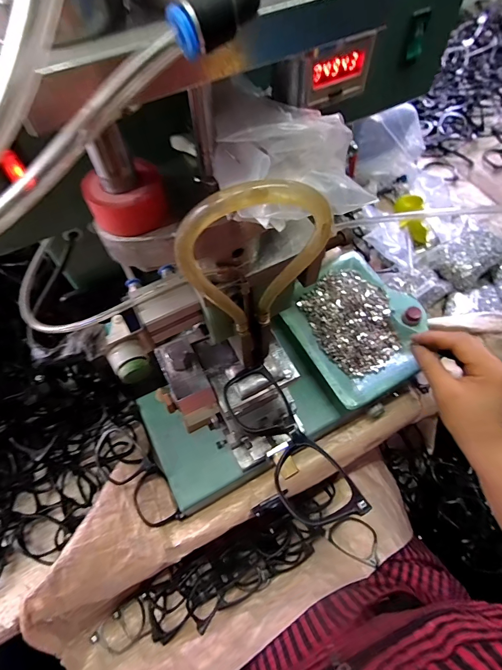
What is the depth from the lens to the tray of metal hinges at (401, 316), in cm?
46.8
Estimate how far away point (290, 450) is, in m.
0.26
